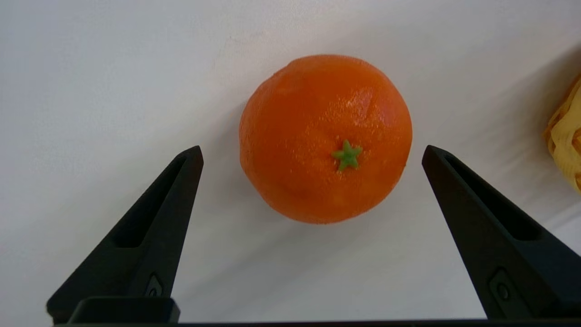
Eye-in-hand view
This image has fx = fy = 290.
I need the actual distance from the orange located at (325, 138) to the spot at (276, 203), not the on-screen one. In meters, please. They're about 0.035 m apart.
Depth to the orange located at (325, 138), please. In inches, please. It's about 4.1 in away.
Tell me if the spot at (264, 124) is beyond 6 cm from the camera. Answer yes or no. yes
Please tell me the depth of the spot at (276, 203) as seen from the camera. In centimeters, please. It's roughly 12.0 cm from the lens.
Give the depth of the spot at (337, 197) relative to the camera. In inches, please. It's 4.4 in away.
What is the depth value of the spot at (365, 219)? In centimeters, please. Roughly 19.5 cm from the viewpoint.
